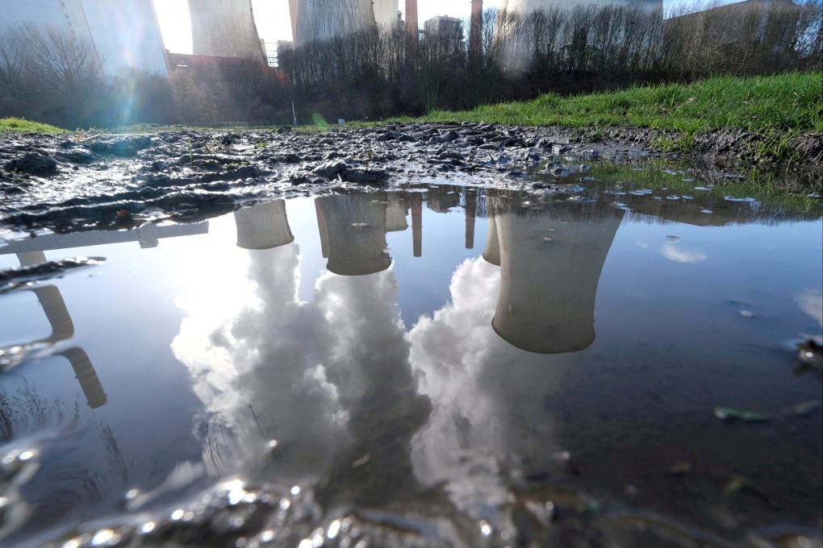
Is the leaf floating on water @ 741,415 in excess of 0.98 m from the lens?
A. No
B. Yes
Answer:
A. No
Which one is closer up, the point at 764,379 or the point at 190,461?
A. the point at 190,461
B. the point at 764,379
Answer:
A. the point at 190,461
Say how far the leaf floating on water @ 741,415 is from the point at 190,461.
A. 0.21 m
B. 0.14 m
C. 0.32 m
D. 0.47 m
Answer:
D. 0.47 m
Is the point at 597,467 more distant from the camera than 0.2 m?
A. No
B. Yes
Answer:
B. Yes
